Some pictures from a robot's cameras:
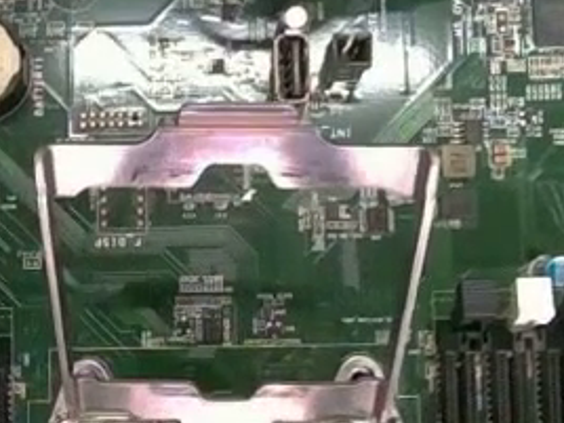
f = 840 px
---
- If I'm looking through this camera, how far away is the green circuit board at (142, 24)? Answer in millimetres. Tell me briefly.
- Depth: 179 mm.
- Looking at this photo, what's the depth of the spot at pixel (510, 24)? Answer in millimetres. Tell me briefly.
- About 187 mm.
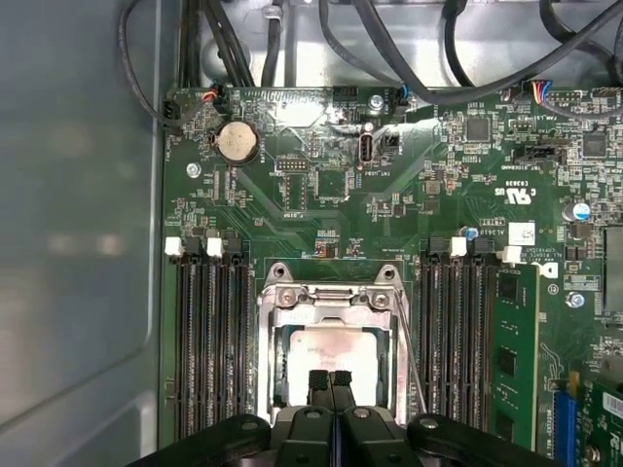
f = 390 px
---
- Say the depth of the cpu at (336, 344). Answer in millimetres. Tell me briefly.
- Its depth is about 189 mm.
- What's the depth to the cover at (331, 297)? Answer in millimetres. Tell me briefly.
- Estimated at 192 mm.
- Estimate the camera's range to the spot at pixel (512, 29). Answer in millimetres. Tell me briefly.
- Roughly 209 mm.
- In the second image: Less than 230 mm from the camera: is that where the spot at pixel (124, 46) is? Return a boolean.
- True
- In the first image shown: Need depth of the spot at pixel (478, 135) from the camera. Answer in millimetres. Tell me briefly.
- 181 mm from the camera.
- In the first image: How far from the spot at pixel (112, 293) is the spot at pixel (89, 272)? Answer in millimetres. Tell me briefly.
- Straight line: 7 mm.
